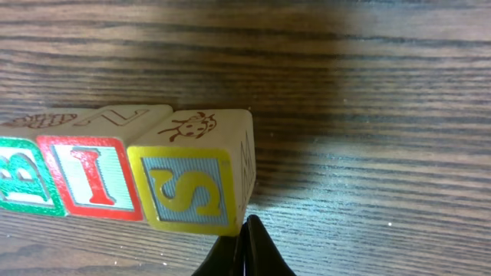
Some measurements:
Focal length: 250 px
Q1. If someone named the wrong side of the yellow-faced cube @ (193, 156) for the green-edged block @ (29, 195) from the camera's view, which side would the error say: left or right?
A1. right

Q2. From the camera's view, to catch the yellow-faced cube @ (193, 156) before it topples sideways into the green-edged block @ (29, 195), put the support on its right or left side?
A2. left

